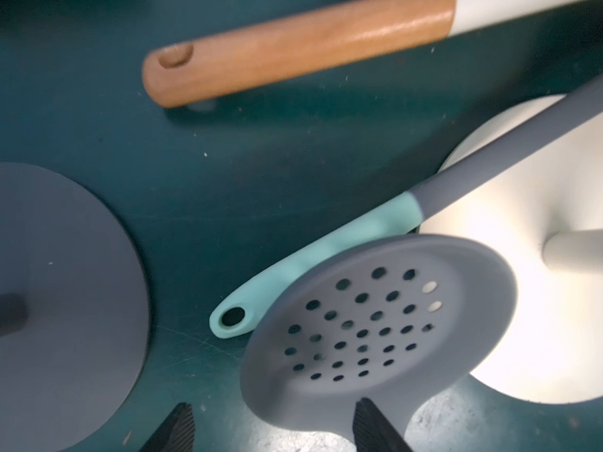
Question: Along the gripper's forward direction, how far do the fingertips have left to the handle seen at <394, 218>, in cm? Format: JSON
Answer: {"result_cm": 4.7}

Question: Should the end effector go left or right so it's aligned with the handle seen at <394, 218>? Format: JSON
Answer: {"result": "right"}

